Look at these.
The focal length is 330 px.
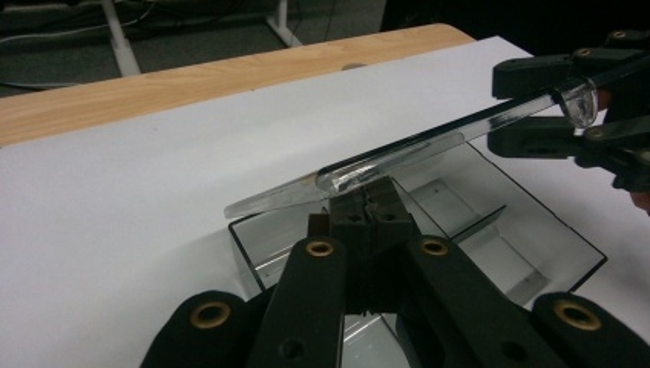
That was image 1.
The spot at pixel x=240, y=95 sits 12.7 inches from the camera.
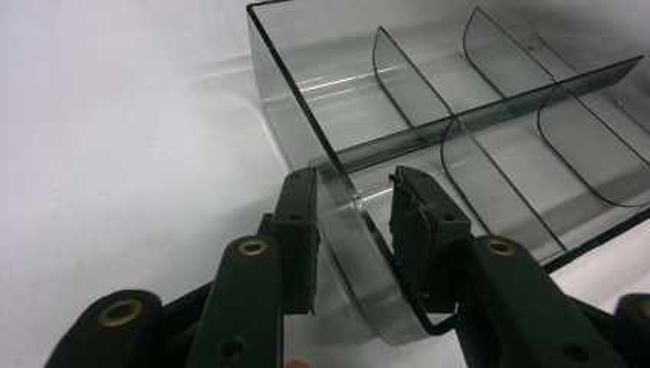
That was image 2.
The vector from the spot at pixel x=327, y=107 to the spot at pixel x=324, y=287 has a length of 3.3 inches.
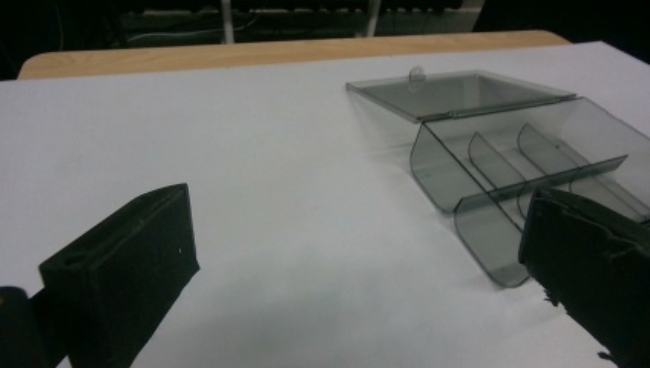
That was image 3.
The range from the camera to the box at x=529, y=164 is 11.6 inches.
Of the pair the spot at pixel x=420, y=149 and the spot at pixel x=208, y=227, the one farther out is the spot at pixel x=420, y=149.
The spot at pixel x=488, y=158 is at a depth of 10.6 inches.
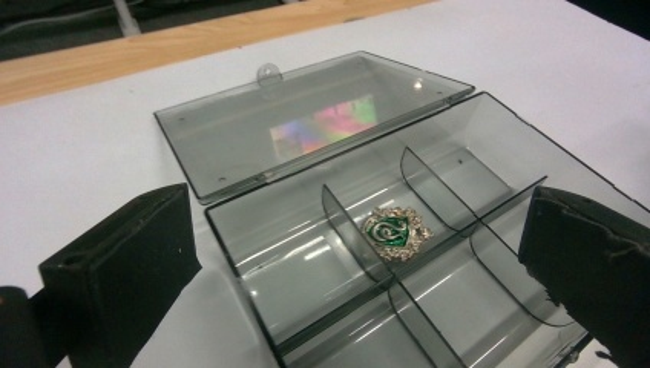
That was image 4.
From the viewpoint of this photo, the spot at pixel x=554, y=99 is 11.2 inches away.
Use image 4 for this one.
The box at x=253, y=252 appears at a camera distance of 7.0 inches.
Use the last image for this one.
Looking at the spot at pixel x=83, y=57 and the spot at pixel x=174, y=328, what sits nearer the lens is the spot at pixel x=174, y=328.
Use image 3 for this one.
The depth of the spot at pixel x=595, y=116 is 11.6 inches.
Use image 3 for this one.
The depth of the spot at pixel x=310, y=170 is 10.2 inches.
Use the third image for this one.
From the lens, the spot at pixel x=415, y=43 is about 19.8 inches away.
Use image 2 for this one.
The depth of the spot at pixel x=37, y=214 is 4.7 inches.
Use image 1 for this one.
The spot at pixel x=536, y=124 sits 6.8 inches from the camera.
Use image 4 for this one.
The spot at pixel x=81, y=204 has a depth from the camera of 7.5 inches.
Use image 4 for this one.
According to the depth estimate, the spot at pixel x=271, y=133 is 9.2 inches from the camera.
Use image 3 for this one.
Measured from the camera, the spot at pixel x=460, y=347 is 7.0 inches away.
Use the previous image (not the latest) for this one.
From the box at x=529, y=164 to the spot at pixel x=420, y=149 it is 4.7 inches.
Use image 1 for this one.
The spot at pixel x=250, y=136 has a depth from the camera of 11.2 inches.
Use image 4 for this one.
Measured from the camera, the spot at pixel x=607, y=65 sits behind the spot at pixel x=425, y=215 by 4.9 inches.
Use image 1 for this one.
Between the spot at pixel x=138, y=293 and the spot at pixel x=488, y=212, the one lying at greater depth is the spot at pixel x=488, y=212.
